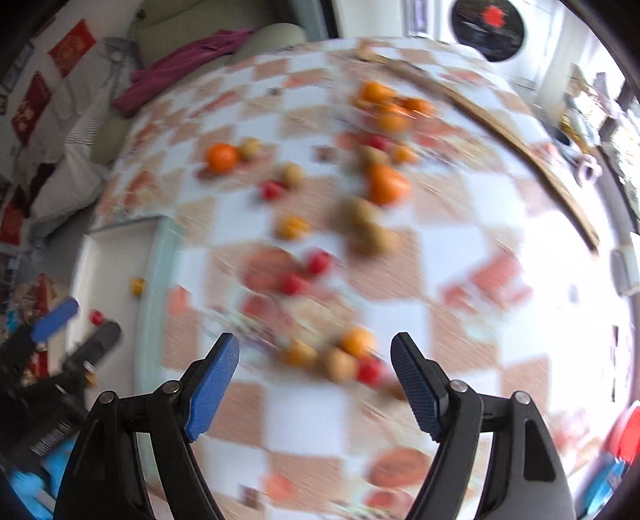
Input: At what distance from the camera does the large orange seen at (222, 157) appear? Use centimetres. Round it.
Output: Approximately 24 cm.
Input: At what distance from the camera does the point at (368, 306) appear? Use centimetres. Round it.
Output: Approximately 19 cm.
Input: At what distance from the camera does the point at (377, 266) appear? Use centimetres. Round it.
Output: Approximately 20 cm.
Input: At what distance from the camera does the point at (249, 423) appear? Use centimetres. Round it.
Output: Approximately 18 cm.
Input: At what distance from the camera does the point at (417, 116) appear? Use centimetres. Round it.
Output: Approximately 20 cm.
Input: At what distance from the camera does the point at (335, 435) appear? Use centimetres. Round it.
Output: Approximately 16 cm.
